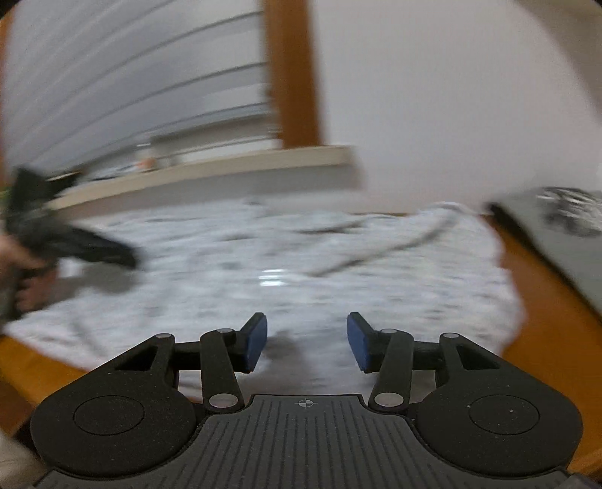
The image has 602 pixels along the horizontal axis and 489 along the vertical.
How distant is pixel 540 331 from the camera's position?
162 millimetres

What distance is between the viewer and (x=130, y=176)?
1.752 ft

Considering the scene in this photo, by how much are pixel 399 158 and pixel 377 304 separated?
0.994 feet

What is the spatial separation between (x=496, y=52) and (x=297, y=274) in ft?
1.652

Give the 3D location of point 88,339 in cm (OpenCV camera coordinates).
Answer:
(-18.9, 7.5, 18.0)

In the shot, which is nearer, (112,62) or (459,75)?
(459,75)

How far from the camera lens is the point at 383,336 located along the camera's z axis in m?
0.095

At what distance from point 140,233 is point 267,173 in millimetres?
257

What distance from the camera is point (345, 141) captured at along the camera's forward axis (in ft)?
1.399

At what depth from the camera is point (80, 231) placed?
8.95 inches

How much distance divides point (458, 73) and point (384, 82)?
0.437 ft

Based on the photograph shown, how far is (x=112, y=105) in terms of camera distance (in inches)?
19.77

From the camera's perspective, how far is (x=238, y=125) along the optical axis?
523 mm

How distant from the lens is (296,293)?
238mm

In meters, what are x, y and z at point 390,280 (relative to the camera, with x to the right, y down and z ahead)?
(0.076, 0.026, 0.252)

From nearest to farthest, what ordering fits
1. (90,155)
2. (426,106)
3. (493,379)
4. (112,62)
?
(493,379), (426,106), (112,62), (90,155)

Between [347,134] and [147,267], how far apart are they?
13.90 inches

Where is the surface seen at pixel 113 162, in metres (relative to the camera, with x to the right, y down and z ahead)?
(-0.507, -0.234, 0.579)

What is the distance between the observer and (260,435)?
4.6 centimetres

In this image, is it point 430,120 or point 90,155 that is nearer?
point 430,120

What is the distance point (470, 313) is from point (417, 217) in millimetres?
207

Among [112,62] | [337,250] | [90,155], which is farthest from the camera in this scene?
[90,155]
